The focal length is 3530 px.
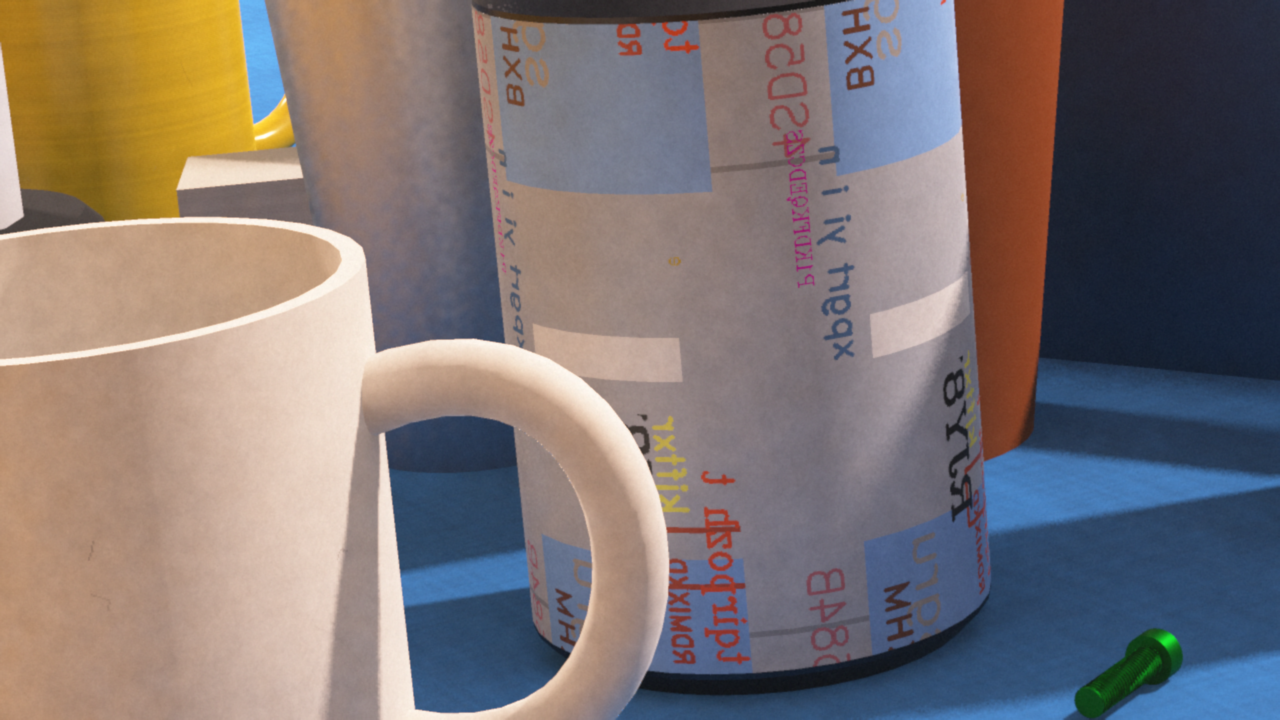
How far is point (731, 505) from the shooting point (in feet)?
1.731

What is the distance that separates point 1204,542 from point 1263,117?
0.113 m

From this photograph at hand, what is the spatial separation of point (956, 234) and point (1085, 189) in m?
0.163

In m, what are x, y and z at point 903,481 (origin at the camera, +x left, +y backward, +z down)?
(-0.040, -0.535, 0.018)

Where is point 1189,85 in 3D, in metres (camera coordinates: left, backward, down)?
(-0.106, -0.678, -0.053)

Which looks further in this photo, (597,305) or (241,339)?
(597,305)

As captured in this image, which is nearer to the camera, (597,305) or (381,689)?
(381,689)

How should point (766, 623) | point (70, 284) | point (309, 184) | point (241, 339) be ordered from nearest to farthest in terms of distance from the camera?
1. point (241, 339)
2. point (70, 284)
3. point (766, 623)
4. point (309, 184)

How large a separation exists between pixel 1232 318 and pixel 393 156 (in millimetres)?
167

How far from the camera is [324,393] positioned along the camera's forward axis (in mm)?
443

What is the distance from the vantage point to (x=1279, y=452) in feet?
2.091

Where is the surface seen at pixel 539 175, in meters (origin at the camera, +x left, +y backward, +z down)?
(0.015, -0.528, -0.028)

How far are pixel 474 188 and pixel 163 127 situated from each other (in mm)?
209

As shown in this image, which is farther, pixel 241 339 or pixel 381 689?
pixel 381 689

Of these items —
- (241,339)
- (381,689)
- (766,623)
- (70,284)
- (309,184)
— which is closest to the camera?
(241,339)

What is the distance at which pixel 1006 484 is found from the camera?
633mm

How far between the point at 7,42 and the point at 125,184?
4.3cm

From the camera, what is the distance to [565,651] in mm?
552

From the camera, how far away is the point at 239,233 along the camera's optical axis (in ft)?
1.603

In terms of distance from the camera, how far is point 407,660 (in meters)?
0.472

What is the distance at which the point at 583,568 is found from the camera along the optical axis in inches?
21.35

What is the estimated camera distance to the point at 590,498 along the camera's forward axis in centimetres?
45.3

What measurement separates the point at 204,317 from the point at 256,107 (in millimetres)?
586
